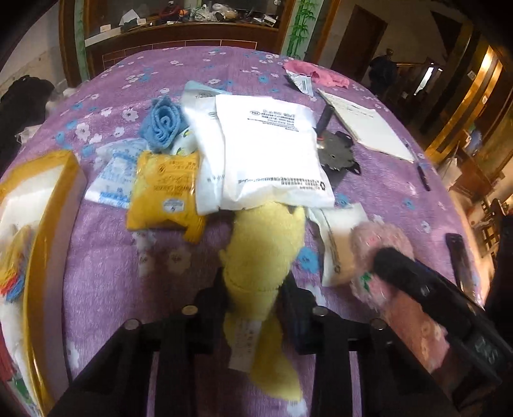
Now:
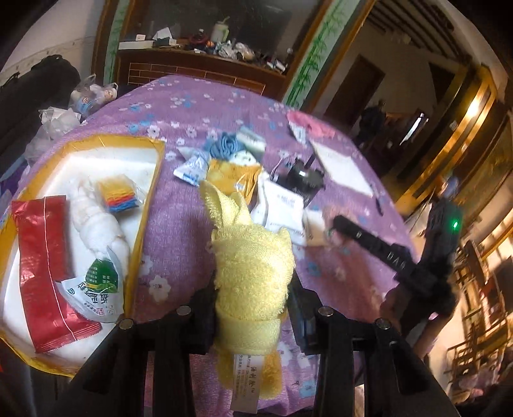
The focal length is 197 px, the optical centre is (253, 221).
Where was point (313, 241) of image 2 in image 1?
[340, 277]
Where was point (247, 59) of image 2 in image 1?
[229, 18]
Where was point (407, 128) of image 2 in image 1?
[420, 77]
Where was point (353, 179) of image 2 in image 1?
[386, 138]
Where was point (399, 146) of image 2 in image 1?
[414, 96]
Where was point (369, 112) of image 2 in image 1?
[378, 62]
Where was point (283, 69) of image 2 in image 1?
[273, 22]
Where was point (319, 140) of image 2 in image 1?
[331, 90]
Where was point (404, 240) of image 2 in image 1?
[456, 224]
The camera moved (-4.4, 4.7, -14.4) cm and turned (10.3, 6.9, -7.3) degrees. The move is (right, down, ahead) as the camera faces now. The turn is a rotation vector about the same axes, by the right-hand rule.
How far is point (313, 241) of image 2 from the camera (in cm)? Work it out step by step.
Match in image 1: (340, 277)
Lens distortion: too large to triangulate
Depth by eye ≈ 28.5 cm
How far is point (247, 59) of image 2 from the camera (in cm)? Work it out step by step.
Match in image 1: (229, 18)
Lens distortion: too large to triangulate
Depth by eye ≈ 95.6 cm
